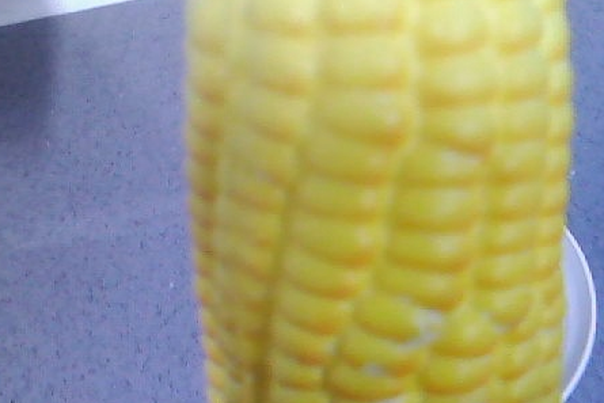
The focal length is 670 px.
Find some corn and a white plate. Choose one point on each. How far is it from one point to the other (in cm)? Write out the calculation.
Corn: pixel (378, 132), depth ≈ 7.1 cm
White plate: pixel (580, 333), depth ≈ 41.4 cm
Offset in the image plane ≈ 13.2 cm
Depth offset = 41.4 - 7.1 = 34.3 cm
Distance = √(offset in the image plane² + depth offset²) = √(13.2² + 34.3²) = 36.8 cm
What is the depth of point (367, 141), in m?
0.07
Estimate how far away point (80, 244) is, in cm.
52.6
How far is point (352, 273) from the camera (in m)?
0.08
